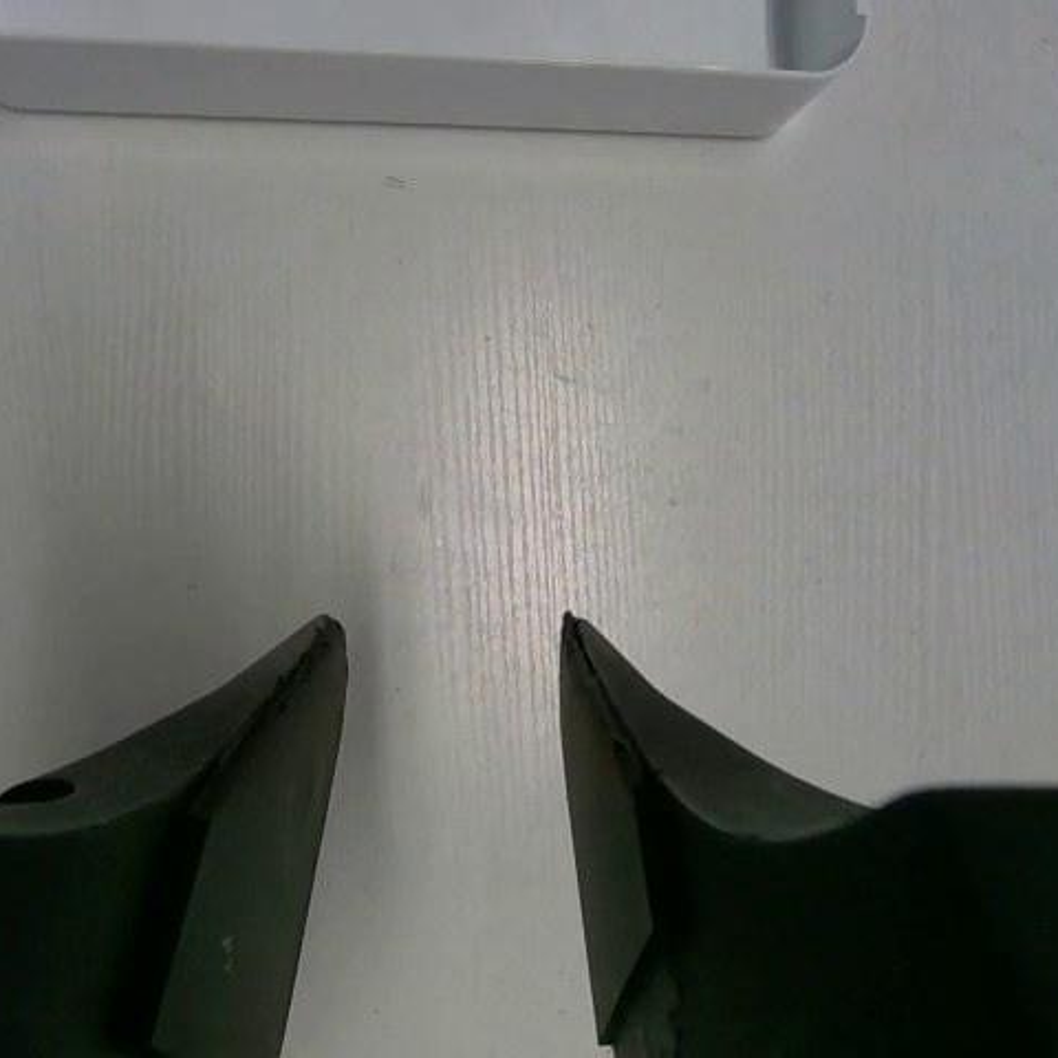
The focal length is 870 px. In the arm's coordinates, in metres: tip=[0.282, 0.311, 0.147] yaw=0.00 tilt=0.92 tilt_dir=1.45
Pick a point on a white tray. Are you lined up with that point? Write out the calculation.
White tray: pixel (730, 49)
Where the gripper would land if it went straight down: (403, 602)
Offset right in the image ~ 0.108 m
Offset up in the image ~ 0.187 m
Image right, in the arm's axes = (cos(yaw), sin(yaw)) = (cos(0.00), sin(0.00)) = (1.000, 0.000)
Image up, in the arm's axes = (-sin(yaw), cos(yaw)) = (0.000, 1.000)
Move = offset right * image right + offset up * image up = 0.108 * (1.000, 0.000) + 0.187 * (0.000, 1.000) = (0.108, 0.187) m
Goal = tip + move = (0.282, 0.311) + (0.108, 0.187) = (0.390, 0.498) m
Distance to move = sqrt(0.108**2 + 0.187**2) = 0.216 m
Lined up (within 0.02 m)? 0.216 >= 0.02, so no
